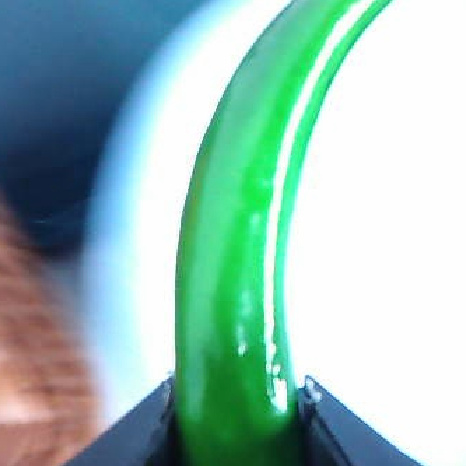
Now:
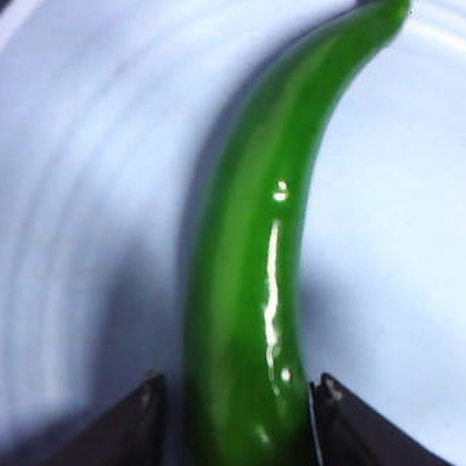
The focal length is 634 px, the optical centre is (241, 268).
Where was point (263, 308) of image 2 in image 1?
[261, 310]
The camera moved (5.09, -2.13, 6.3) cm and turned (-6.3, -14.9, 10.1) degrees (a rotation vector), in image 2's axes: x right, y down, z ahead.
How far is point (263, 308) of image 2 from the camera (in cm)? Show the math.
Match in image 1: (261, 310)
Lens distortion: small
Corrected for the turn = (261, 310) rotated by (6.3, 14.9, -10.1) degrees = (432, 221)
Disparity in x = 432 − 263 = 169 px
Pixels from centre = 432 − 241 = 191 px
Depth = (focal length × move right − pixels from centre × move ahead) ÷ disparity = (634 × 5.09 − 191 × 6.3) ÷ 169 = (3227.06 − 1203.3) ÷ 169 = 2023.76 ÷ 169 = 12.0 cm
